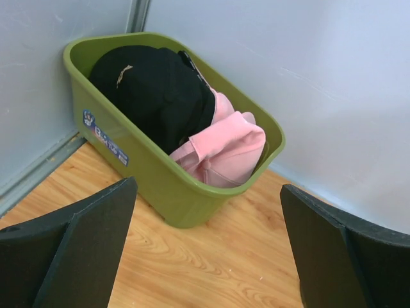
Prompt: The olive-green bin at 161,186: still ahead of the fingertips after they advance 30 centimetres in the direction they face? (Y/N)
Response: N

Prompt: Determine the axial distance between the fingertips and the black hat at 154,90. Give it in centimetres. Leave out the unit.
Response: 21.2

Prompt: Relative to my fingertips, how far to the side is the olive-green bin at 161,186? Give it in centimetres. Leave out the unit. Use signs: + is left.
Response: 7.6

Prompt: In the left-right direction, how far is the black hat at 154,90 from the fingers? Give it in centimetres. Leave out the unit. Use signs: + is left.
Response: 8.0

